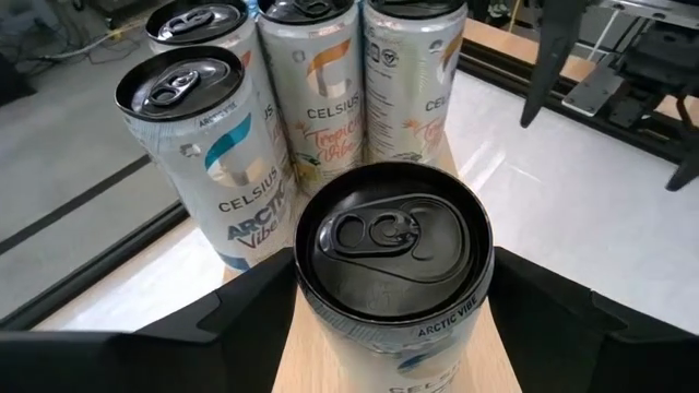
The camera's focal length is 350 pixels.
- Identify whichever of the Tropical Vibe can located at column 318, row 93 and point column 101, row 212 lies farther from the camera.
- Point column 101, row 212.
- Range to point column 229, row 233, in cm?
- 19.7 centimetres.
- Is the camera closer to point column 546, row 274 than to point column 43, row 76? Return a boolean.
- True
- Okay, point column 575, row 215 versus point column 471, row 40: which one's closer to the camera?
- Point column 575, row 215.
- Report the depth value at point column 23, row 61. Give it in cm.
- 243.4 centimetres.
- need distance point column 575, row 215 to the Tropical Vibe can located at column 318, row 93
Give it in cm.
- 40.6 centimetres.
- Next, the distance between point column 546, row 274 and point column 43, row 76. Give it in cm.
- 320.9 centimetres.
